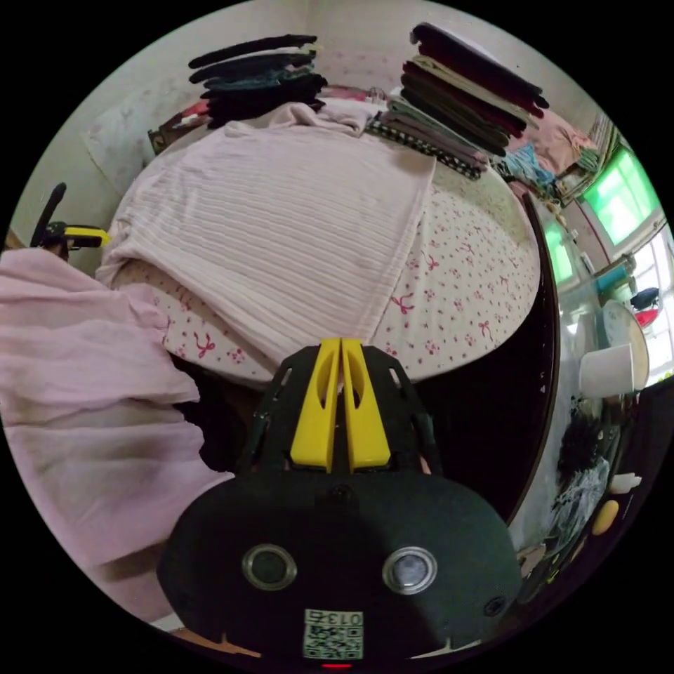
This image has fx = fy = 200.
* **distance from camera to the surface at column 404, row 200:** 11.9 in.
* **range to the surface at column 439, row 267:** 11.0 in.
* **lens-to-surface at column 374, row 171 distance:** 12.9 in.
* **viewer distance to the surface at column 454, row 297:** 10.6 in.
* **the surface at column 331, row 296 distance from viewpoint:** 9.4 in.
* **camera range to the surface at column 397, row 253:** 10.4 in.
